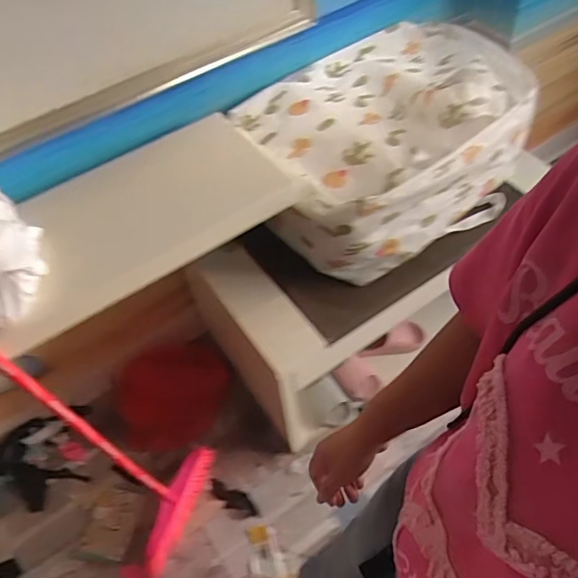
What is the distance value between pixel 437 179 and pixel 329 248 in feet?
0.837

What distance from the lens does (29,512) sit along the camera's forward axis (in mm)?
1458

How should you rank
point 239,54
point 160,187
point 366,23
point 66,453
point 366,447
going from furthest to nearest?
point 66,453
point 366,23
point 239,54
point 160,187
point 366,447

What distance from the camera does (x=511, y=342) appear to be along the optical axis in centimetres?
32.4

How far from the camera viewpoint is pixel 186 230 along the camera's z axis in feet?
3.193

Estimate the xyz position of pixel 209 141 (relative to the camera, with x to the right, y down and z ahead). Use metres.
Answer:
(-0.173, -0.321, 1.141)

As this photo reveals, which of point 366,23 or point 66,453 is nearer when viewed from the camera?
point 366,23

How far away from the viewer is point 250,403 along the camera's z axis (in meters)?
1.508

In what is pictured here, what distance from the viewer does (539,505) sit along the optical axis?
259 millimetres

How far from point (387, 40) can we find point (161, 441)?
1.317 m

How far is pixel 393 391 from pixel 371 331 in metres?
0.584

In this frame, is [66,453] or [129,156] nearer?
[129,156]

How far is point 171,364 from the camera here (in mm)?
1662

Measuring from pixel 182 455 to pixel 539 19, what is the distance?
1565 millimetres

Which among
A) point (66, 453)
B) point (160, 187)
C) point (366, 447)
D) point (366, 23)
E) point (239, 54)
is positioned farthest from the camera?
point (66, 453)

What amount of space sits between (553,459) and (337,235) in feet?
2.670

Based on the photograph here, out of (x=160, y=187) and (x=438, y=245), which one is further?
(x=438, y=245)

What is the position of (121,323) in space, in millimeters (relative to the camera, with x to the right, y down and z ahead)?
(-489, 101, 1532)

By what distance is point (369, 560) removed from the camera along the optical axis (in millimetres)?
719

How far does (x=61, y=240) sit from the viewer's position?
91.4 centimetres

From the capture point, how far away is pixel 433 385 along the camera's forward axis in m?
0.586

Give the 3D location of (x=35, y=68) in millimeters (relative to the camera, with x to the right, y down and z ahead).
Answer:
(-432, -375, 894)

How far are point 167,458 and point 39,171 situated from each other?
0.844m
